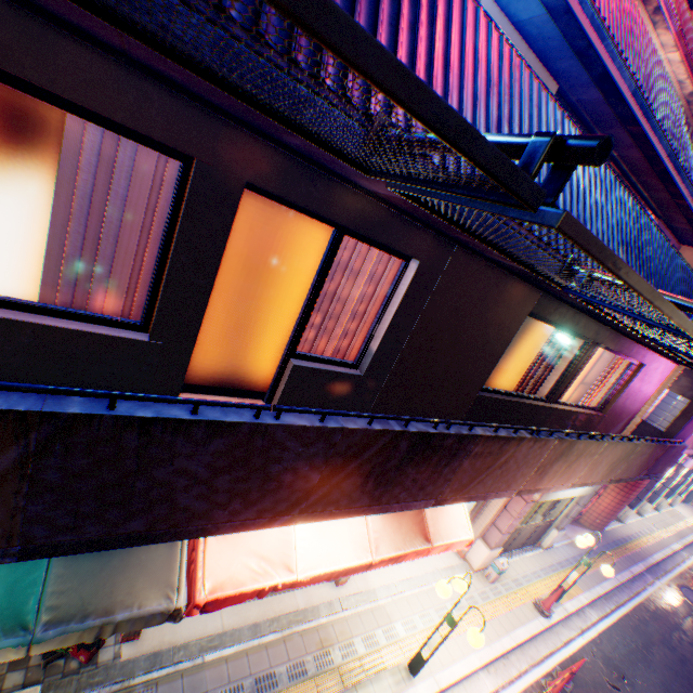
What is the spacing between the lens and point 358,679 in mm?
6172

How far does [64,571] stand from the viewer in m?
3.31

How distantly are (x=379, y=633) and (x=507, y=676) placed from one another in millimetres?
3210

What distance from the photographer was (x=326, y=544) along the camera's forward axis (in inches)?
197

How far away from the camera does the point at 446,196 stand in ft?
5.58

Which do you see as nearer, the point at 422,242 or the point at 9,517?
the point at 9,517

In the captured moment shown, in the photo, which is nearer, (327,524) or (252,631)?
(327,524)

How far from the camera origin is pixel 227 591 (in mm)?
3965

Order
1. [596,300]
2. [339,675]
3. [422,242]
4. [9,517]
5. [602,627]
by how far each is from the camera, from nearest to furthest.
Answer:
[9,517]
[596,300]
[422,242]
[339,675]
[602,627]

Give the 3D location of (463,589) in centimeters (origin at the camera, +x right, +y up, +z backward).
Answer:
(214, -443, -632)

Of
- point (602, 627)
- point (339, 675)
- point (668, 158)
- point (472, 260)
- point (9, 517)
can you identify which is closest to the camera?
point (9, 517)

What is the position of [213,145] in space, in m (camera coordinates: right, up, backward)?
(-1.04, 1.58, -2.72)

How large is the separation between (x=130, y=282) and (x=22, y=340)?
3.02 ft

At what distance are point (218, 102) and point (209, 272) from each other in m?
1.32

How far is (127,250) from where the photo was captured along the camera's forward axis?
10.1 ft

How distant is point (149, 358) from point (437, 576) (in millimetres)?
9138

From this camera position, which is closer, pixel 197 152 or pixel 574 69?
pixel 197 152

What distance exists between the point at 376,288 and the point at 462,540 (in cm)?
510

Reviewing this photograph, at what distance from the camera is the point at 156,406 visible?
2234 millimetres

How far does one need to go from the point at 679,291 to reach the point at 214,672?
10.1m

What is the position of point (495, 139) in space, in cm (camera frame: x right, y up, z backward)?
(59, 83, -138)

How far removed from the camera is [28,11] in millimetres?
1996

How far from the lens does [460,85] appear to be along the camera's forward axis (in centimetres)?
258
